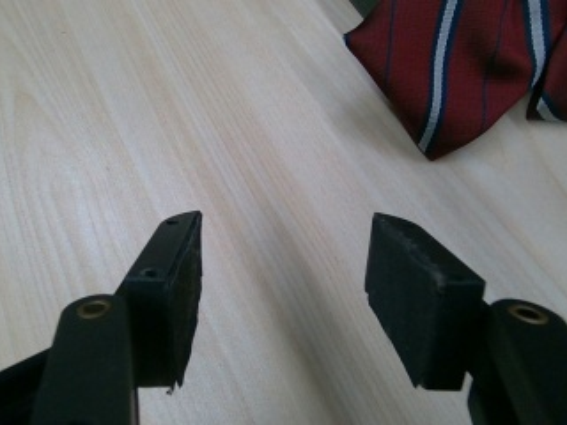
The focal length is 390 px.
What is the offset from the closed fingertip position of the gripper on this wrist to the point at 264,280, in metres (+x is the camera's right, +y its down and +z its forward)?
(-0.006, 0.018, 0.039)

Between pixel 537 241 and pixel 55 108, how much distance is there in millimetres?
212

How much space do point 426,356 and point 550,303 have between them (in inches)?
3.94

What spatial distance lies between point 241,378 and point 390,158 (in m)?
0.10

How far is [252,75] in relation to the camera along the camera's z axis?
0.565ft

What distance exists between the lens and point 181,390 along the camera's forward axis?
5.58 inches

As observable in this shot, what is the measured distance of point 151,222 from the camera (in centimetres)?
15.7

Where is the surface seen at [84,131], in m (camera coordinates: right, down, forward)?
(-0.091, -0.037, 0.168)

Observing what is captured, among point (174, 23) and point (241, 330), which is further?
point (174, 23)

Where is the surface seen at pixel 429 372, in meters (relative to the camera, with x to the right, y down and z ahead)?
(0.028, 0.031, 0.077)

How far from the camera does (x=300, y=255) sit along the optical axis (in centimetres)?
15.3

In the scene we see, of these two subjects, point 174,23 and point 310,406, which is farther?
point 174,23

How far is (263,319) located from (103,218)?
0.262 feet

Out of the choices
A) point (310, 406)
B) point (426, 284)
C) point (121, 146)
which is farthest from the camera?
point (121, 146)

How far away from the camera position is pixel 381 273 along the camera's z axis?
0.10 m

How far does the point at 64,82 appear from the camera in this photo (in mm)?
174

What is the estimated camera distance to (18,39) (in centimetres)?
18.2

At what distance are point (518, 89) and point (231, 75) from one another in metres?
0.11

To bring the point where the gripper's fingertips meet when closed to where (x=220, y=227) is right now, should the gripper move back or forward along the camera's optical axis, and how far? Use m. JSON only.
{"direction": "forward", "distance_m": 0.044}

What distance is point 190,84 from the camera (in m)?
0.17

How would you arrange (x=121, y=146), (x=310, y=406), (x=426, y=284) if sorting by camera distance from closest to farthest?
(x=426, y=284) → (x=310, y=406) → (x=121, y=146)

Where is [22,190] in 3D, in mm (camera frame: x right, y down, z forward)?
(-118, -10, 162)

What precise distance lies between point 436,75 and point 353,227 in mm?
64

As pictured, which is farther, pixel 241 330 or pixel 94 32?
pixel 94 32

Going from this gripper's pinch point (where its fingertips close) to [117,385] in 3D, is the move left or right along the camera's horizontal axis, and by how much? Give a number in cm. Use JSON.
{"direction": "left", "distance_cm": 2.0}

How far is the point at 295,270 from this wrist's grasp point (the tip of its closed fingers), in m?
0.04

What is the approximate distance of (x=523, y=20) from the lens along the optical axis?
0.15 m
